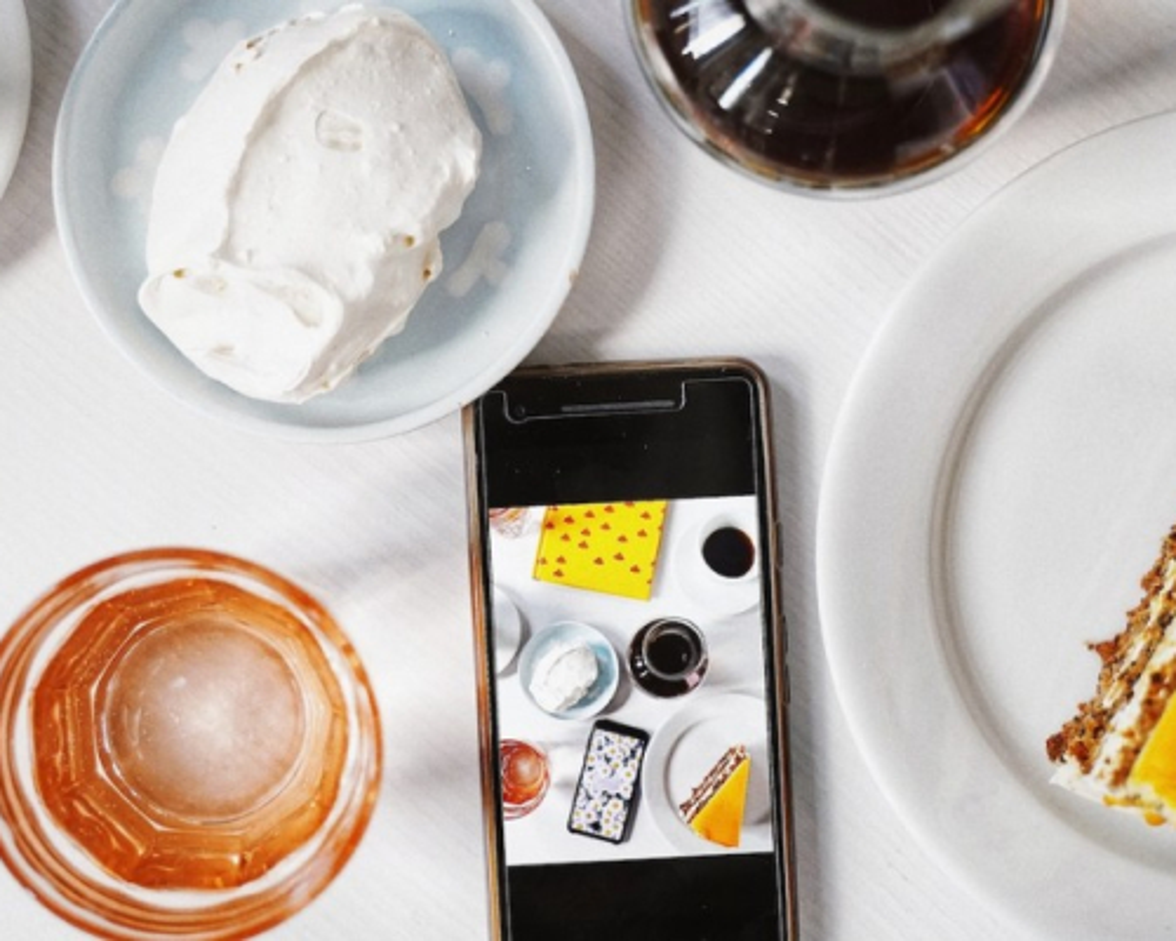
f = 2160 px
Prompt: how wide the whipped cream dessert @ <309, 203> is? I need it in inches. Just the number.
Response: 2.7

Prompt: the depth at the whipped cream dessert @ <309, 203>? I need it in inches. Just the number.
Response: 19.3

